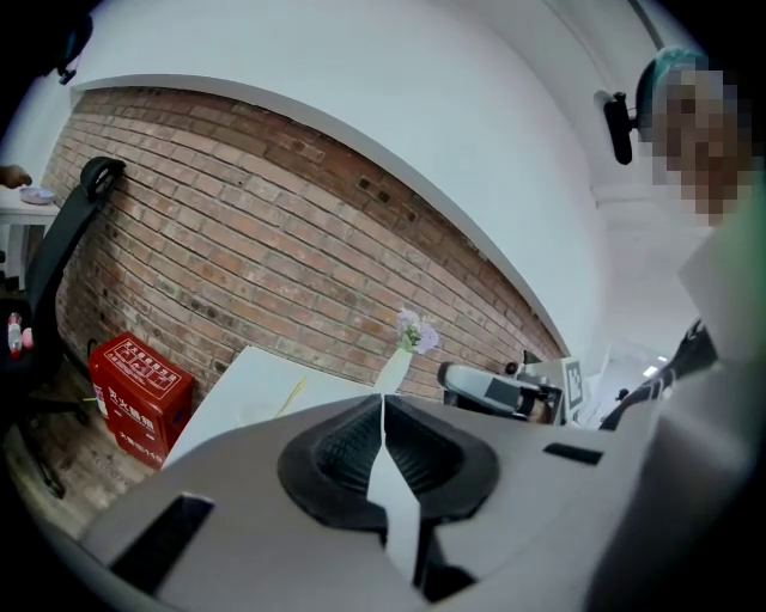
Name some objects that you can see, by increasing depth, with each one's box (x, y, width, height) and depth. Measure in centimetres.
purple flower: [415, 323, 24, 32], 52.1 cm
purple flower: [397, 310, 23, 27], 52.3 cm

